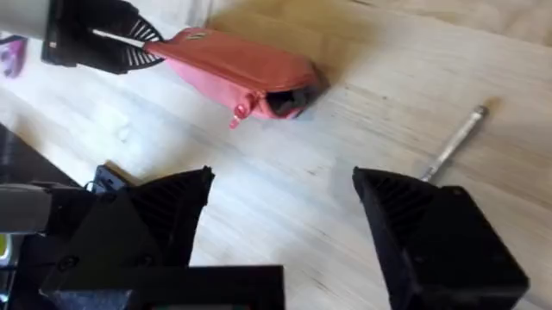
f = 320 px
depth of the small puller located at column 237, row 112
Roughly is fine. 35 centimeters
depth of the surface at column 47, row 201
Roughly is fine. 41 centimeters
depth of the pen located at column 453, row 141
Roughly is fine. 32 centimeters
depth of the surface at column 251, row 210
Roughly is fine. 44 centimeters
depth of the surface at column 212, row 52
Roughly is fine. 36 centimeters
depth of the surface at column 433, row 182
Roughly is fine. 34 centimeters
